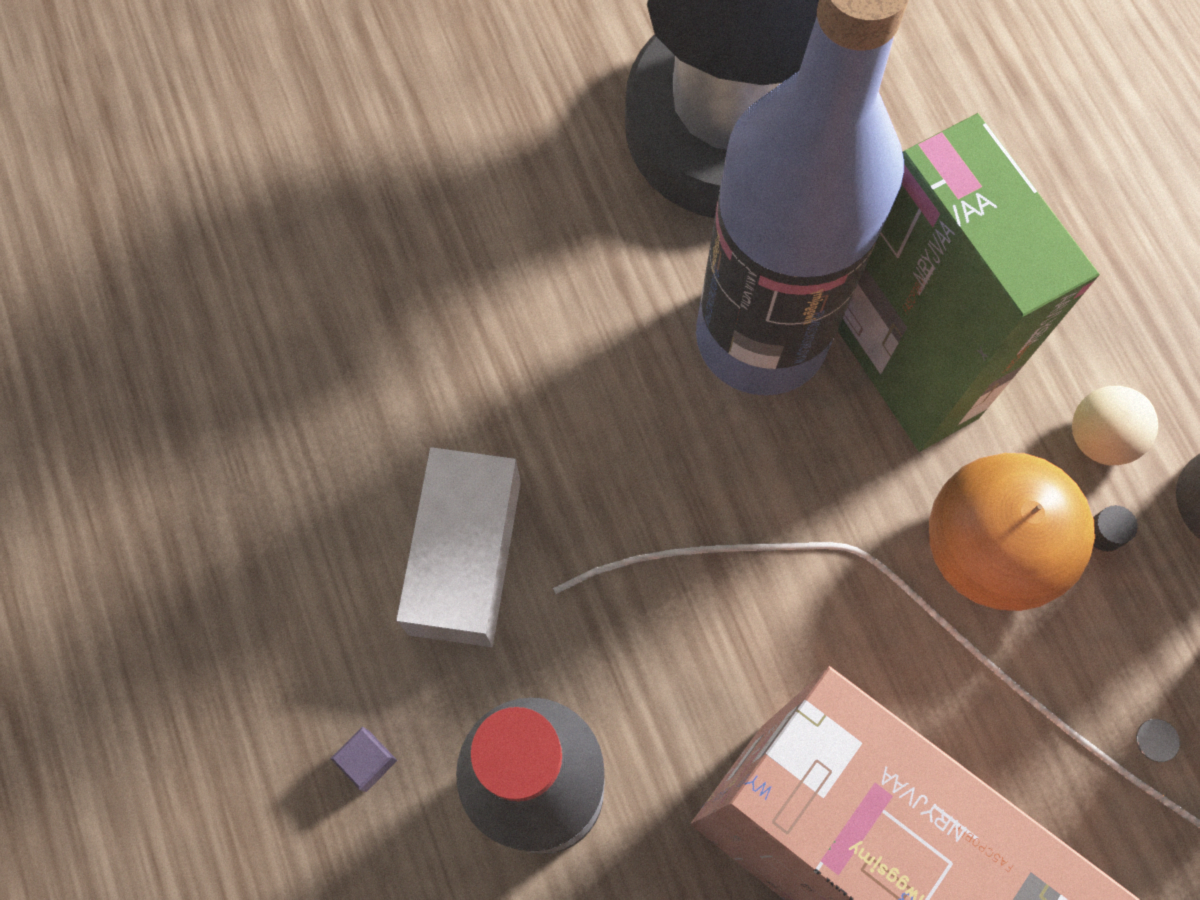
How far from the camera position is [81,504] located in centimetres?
69.4

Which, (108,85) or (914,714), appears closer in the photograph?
(914,714)

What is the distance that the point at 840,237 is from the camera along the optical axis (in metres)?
0.538

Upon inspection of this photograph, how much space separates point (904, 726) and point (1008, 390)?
0.316 m

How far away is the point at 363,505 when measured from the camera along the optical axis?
0.694 m

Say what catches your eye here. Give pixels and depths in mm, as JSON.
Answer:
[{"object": "box", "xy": [960, 283], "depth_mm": 565}, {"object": "cap", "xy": [1113, 528], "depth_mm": 671}]

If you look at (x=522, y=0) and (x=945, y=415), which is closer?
(x=945, y=415)

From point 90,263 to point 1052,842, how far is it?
594 mm

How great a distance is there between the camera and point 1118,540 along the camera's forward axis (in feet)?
2.194

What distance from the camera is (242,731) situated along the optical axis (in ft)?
2.152

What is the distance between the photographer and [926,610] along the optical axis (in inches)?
26.49

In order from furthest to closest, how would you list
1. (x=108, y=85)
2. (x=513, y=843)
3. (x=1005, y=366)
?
(x=108, y=85)
(x=1005, y=366)
(x=513, y=843)

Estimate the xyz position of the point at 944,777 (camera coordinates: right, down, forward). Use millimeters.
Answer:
(121, 115, 448)

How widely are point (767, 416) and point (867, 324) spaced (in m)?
0.075

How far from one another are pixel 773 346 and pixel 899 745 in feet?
0.827

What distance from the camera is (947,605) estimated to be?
0.676 meters

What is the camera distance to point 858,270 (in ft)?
1.937

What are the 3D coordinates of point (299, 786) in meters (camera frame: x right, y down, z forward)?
(-0.153, 0.171, 0.647)
